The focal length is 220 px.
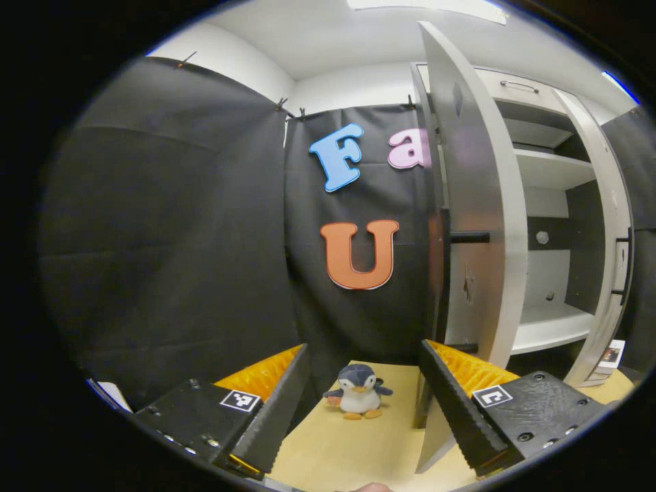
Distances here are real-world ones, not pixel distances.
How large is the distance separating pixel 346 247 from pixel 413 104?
2.864 ft

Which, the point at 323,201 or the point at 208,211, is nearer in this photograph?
the point at 208,211

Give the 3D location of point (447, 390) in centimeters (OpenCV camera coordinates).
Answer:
(5.4, 8.1, 7.2)

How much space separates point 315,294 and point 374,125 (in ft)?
3.136

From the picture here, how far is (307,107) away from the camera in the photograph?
3.358 ft

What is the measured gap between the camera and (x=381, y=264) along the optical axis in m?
0.910

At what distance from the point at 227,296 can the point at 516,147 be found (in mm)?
1139

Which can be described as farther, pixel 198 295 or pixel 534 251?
pixel 198 295

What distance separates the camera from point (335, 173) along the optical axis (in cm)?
94.5

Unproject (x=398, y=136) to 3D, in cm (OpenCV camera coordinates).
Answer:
(29.6, -57.3, 84.4)

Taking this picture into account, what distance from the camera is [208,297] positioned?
64.4cm

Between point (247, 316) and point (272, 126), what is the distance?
3.083 ft

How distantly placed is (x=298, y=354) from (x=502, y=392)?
123 mm

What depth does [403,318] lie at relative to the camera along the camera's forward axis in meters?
0.885

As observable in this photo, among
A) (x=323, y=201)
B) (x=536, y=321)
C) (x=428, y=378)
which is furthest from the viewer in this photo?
(x=323, y=201)

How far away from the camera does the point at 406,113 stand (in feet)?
2.705

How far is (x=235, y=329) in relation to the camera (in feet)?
2.311

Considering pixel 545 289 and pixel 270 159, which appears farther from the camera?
pixel 270 159

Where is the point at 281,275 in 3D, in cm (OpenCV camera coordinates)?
(-20.3, 14.0, 92.7)

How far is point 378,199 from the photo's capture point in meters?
0.900

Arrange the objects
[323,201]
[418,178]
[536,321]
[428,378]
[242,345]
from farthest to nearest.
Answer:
1. [323,201]
2. [418,178]
3. [242,345]
4. [536,321]
5. [428,378]

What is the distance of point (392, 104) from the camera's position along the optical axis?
0.851 meters

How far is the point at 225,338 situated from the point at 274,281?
1.118 feet
